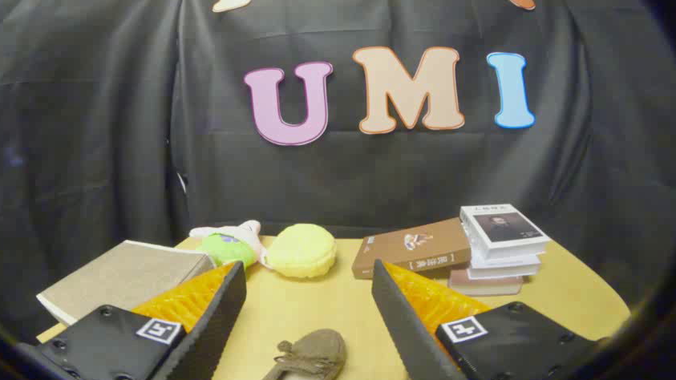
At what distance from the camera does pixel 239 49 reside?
84.1 centimetres

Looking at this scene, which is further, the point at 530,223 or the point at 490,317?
the point at 530,223

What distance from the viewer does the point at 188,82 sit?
860 mm

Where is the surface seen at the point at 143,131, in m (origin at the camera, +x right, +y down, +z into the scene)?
(-0.742, -0.236, 0.780)

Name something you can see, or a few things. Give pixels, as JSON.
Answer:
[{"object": "tabletop", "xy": [568, 291]}, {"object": "brown shoe", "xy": [298, 378]}]

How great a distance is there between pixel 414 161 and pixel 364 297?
0.546m

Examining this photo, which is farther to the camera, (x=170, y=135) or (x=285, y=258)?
(x=170, y=135)

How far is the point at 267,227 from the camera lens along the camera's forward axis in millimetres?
1000

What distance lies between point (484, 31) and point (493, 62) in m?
0.146

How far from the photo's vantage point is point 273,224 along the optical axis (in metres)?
0.993

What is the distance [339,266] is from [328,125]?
52.9 cm

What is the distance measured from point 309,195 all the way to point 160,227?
2.116 ft

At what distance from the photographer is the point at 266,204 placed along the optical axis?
97.6 centimetres

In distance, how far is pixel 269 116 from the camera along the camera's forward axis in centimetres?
89.2

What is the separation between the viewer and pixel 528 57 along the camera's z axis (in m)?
0.673

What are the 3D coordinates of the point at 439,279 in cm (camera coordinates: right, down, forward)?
(23.5, 24.0, 54.4)

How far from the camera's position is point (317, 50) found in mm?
802

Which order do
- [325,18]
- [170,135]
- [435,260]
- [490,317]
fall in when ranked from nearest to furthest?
1. [490,317]
2. [435,260]
3. [325,18]
4. [170,135]
